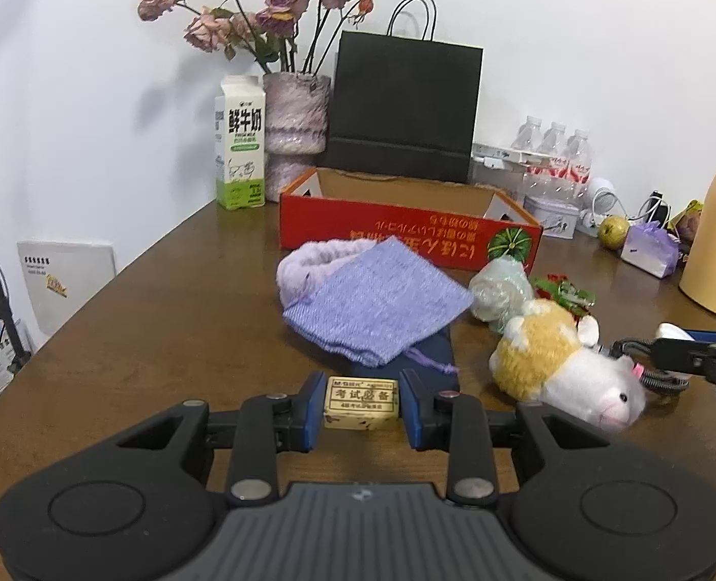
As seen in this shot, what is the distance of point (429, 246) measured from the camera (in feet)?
1.47

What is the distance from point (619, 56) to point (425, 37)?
1.554 ft

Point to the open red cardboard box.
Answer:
[406,241]

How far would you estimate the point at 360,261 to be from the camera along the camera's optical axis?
31.8 cm

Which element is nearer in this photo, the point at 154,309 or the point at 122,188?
the point at 154,309

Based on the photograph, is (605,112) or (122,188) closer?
(605,112)

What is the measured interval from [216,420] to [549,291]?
0.32m

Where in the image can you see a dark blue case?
(406,359)

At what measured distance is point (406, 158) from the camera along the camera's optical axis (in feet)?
2.08

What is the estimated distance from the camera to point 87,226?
2.656 feet

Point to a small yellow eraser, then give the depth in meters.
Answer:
(361, 402), 0.135 meters

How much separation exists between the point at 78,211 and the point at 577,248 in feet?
3.82

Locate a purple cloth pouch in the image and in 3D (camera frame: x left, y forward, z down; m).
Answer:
(376, 302), at (-0.014, 0.289, 0.009)

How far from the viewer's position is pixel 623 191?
0.74 metres

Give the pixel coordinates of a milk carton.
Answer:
(239, 142)

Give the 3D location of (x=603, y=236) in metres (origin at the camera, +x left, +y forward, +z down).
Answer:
(-0.490, 0.640, -0.107)

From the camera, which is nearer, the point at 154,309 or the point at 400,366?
the point at 400,366

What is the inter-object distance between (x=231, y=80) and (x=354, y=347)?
542 millimetres

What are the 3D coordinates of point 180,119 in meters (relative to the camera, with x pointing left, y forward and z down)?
(0.389, 0.703, -0.372)

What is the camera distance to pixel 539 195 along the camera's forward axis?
708 mm

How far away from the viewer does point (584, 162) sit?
0.69 metres

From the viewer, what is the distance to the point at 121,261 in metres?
0.85
